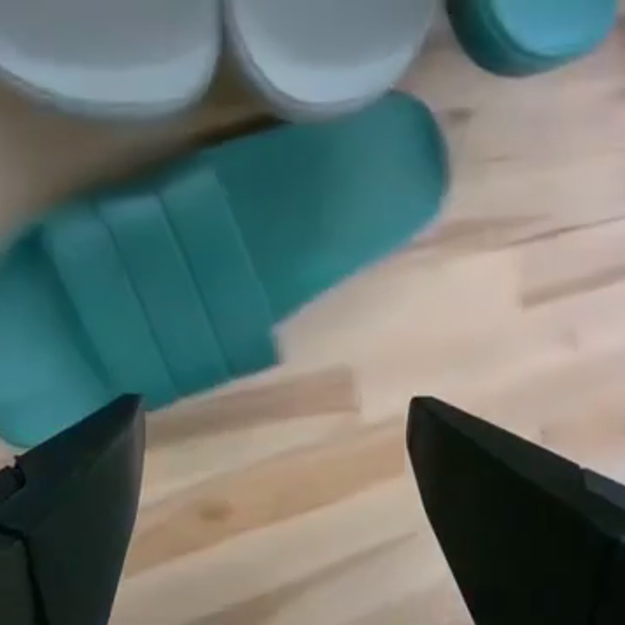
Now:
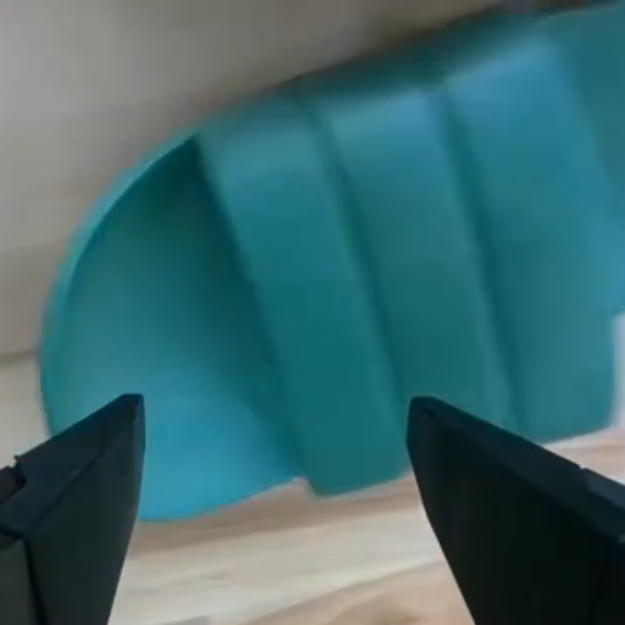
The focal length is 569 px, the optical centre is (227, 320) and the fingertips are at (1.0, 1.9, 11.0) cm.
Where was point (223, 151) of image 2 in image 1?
[56, 232]
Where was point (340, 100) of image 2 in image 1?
[112, 203]
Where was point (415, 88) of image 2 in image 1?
[149, 196]
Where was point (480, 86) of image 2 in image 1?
[181, 196]
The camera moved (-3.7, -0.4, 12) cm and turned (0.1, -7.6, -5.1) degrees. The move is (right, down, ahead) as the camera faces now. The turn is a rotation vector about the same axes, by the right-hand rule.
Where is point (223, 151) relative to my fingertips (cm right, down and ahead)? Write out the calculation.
Same point in image 1: (56, 232)
Lens distortion: small
With the camera's turn undone = (56, 232) rotated by (-0.1, 7.6, 5.1) degrees = (144, 224)
Shift in x = 144 − 223 = -79 px
Pixels from centre = 144 − 227 = -83 px
Depth = (focal length × move right − pixels from centre × move ahead) / shift = (569 × (-3.7) − (-83) × 12) / (-79) = (-2105.3 − (-996)) / (-79) = -1109.3 / (-79) = 14.0 cm
Right of the camera = (x − centre x) × depth / focal length = (223 − 227) × 14.0 / 569 = -0.1 cm
Down from the camera = (y − centre y) × depth / focal length = (151 − 320) × 14.0 / 569 = -4.2 cm
From the fingertips = (right, down, depth) − fingertips = (-0.1, -4.2, 14.0) − (1.0, 1.9, 11.0) = (-1.1, -6.1, 3.0) cm
Between the fingers? no
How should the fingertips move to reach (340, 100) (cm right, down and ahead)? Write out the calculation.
Same point in image 1: (112, 203)
Lens distortion: small
With the camera's turn undone = (112, 203) rotated by (-0.1, 7.6, 5.1) degrees = (199, 200)
Shift in x = 199 − 340 = -141 px
Pixels from centre = 199 − 227 = -28 px
Depth = (focal length × move right − pixels from centre × move ahead) / shift = (569 × (-3.7) − (-28) × 12) / (-141) = (-2105.3 − (-336)) / (-141) = -1769.3 / (-141) = 12.5 cm
Right of the camera = (x − centre x) × depth / focal length = (340 − 227) × 12.5 / 569 = 2.5 cm
Down from the camera = (y − centre y) × depth / focal length = (100 − 320) × 12.5 / 569 = -4.8 cm
From the fingertips = (right, down, depth) − fingertips = (2.5, -4.8, 12.5) − (1.0, 1.9, 11.0) = (1.5, -6.7, 1.5) cm
Between the fingers? no
